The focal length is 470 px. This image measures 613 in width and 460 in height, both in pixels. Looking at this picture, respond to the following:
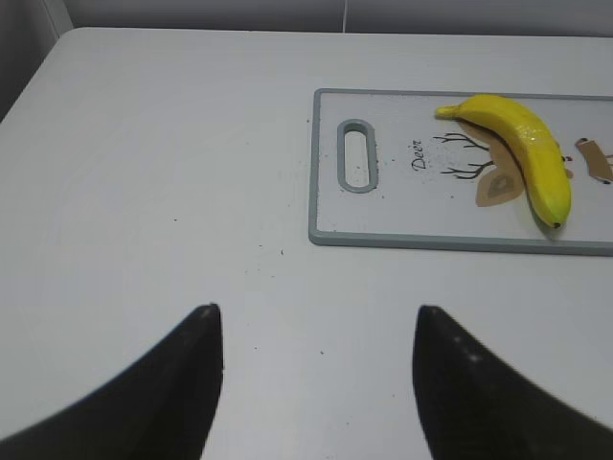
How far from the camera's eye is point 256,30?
2.326ft

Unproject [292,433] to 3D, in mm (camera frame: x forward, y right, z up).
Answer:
(323, -11, -149)

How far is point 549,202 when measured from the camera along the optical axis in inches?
16.33

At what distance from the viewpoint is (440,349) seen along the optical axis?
0.332 feet

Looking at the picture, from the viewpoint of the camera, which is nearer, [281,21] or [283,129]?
[283,129]

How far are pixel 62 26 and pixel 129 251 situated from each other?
446 mm

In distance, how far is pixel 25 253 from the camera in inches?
16.34

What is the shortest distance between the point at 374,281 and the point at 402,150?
16.4 centimetres

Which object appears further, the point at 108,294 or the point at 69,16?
the point at 69,16

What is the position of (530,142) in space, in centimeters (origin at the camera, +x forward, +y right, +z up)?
(45.9, 21.4, 7.1)

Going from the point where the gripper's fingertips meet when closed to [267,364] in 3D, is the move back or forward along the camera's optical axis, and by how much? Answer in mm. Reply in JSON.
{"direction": "forward", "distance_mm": 233}

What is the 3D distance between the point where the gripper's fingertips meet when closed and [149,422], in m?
0.055

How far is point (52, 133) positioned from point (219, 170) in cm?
19.6

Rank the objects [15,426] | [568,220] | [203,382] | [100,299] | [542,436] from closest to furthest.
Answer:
[542,436] < [203,382] < [15,426] < [100,299] < [568,220]

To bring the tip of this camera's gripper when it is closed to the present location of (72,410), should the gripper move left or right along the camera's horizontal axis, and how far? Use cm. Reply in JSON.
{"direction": "left", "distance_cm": 3.8}

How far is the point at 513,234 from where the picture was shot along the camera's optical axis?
1.398 ft

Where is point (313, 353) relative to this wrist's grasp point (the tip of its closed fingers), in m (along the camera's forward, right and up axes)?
(0.239, 0.001, -0.073)

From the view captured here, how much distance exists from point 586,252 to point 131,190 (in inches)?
16.78

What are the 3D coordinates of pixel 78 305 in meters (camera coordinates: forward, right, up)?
(0.383, -0.187, -0.073)

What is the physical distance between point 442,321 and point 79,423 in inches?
2.94

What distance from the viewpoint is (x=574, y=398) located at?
0.340m

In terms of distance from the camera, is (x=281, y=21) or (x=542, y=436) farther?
(x=281, y=21)

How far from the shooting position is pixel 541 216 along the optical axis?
420 mm

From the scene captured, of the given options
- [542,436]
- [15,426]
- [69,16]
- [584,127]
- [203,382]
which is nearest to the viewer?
[542,436]

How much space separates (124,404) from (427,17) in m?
0.722

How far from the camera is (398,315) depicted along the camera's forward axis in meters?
0.380

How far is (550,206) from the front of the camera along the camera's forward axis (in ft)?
1.355
